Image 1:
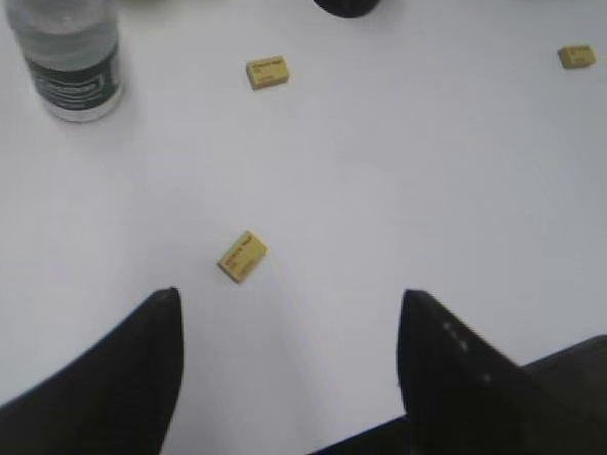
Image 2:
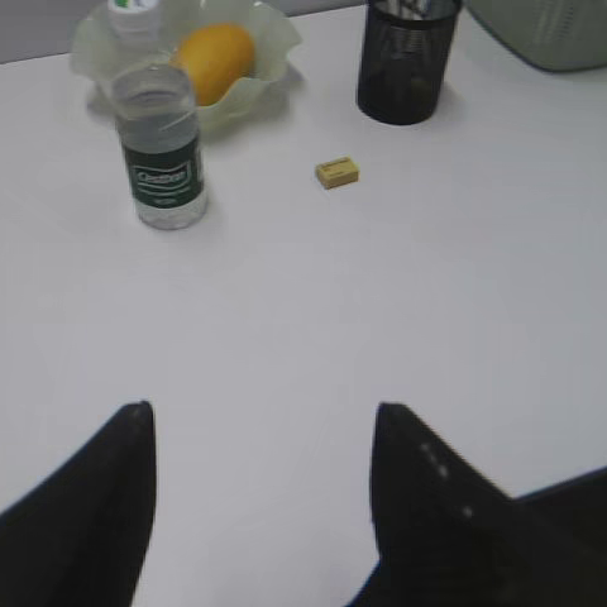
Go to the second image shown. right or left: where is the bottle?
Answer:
left
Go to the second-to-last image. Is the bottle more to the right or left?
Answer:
left
